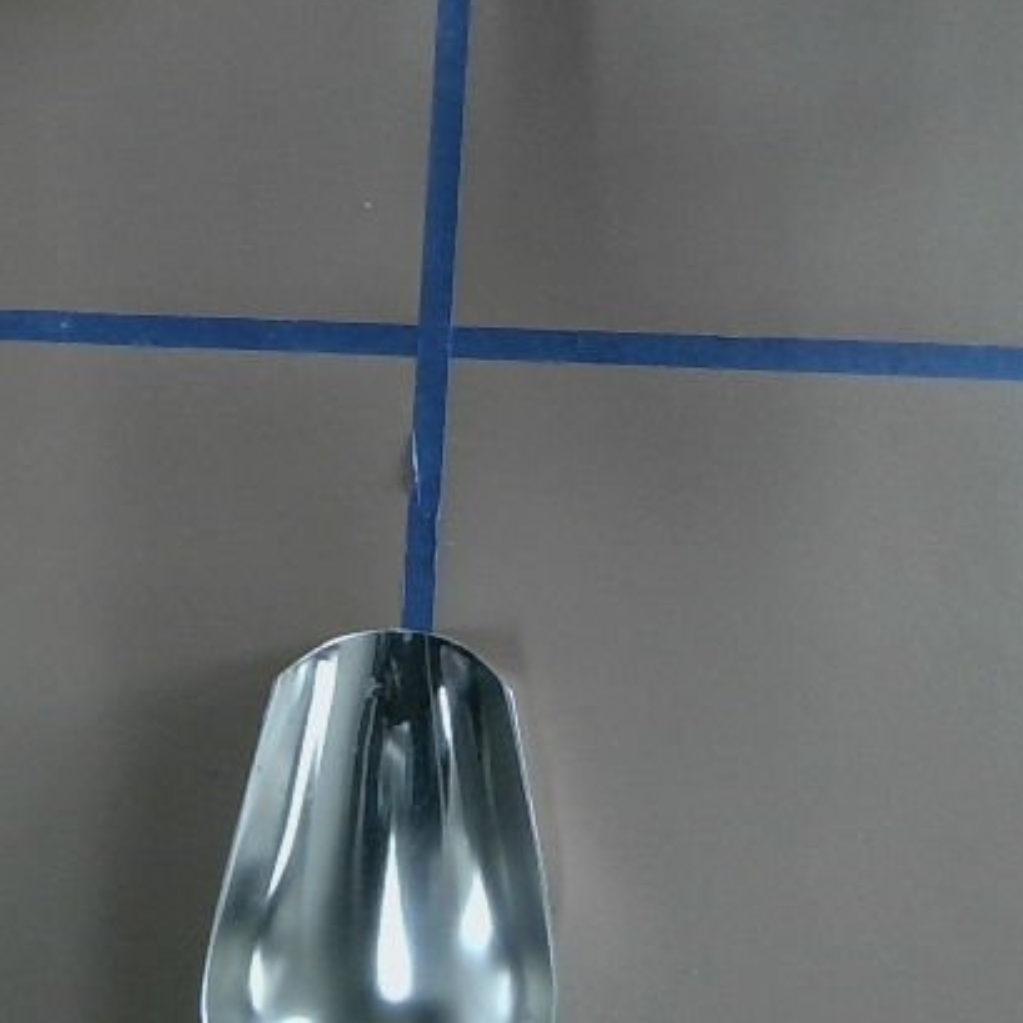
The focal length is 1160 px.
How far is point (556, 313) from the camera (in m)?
0.354
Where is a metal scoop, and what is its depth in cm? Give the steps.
Location: (378, 969)
Edges: (228, 867), (541, 867)
Apparent size = 541 − 228 = 313 px
Real size ≈ 9.1 cm
Distance from the camera = focal length × real size ÷ apparent size = 1160 × 9.1 ÷ 313 = 33.7 cm
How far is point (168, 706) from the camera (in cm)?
36.6
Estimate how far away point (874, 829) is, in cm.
34.4
